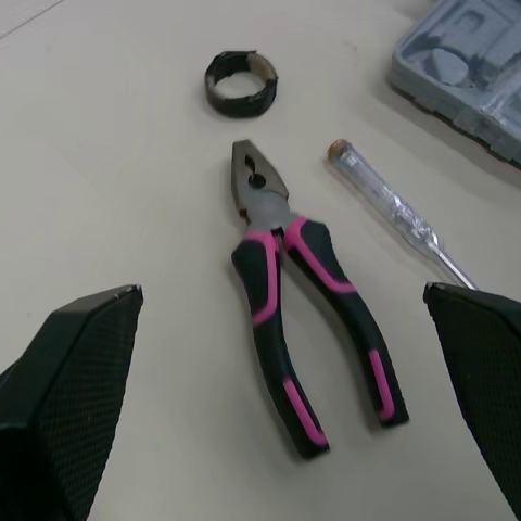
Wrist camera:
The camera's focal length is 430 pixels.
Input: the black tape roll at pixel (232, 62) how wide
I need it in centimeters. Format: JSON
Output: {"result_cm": 4}
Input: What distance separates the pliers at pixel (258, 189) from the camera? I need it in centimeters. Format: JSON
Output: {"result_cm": 21}
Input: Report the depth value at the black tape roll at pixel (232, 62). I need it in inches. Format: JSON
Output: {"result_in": 10}
